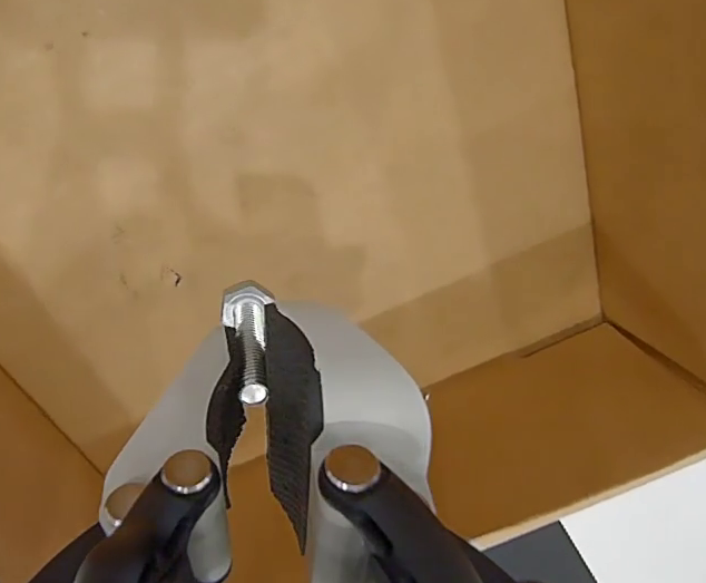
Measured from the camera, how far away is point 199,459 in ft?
0.28

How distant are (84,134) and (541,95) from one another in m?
0.13

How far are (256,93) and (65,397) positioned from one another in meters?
0.12

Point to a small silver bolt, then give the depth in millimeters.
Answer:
(248,340), 125 millimeters

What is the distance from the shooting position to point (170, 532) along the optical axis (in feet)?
0.24

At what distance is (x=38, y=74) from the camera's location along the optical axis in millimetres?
136

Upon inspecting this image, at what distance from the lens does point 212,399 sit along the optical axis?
103mm

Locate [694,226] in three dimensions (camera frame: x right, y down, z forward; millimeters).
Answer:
(93, -18, 154)

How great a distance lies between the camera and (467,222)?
0.18 meters

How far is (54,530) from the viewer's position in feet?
0.52

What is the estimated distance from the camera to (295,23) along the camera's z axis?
144mm

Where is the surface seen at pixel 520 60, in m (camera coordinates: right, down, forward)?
(0.046, -0.065, 0.161)

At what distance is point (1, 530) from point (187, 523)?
3.94 inches

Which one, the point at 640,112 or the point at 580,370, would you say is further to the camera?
the point at 580,370

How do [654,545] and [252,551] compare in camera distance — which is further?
[654,545]

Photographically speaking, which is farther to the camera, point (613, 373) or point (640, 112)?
point (613, 373)

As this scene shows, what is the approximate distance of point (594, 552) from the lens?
164.1cm

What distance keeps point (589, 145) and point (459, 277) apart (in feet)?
0.19
